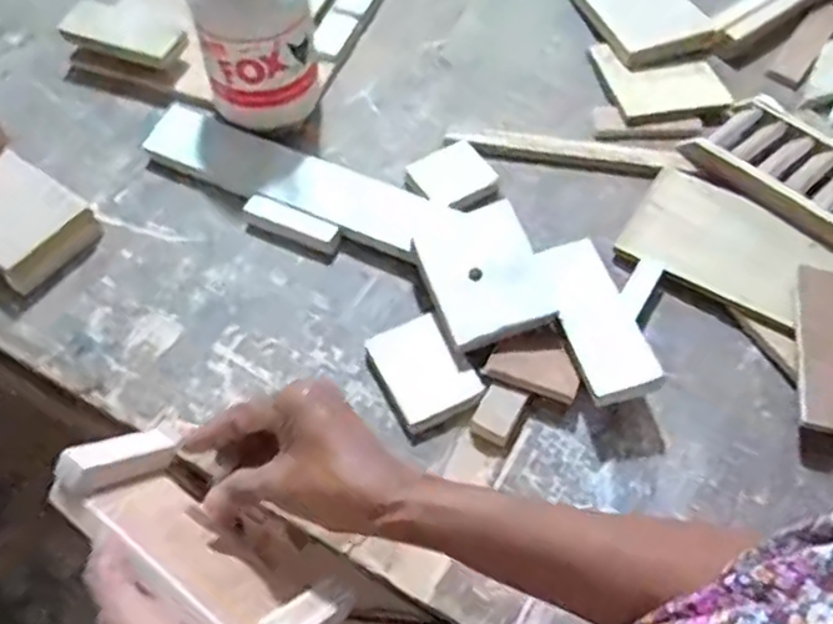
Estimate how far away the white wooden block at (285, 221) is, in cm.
62.3
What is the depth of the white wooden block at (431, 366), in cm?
56.1
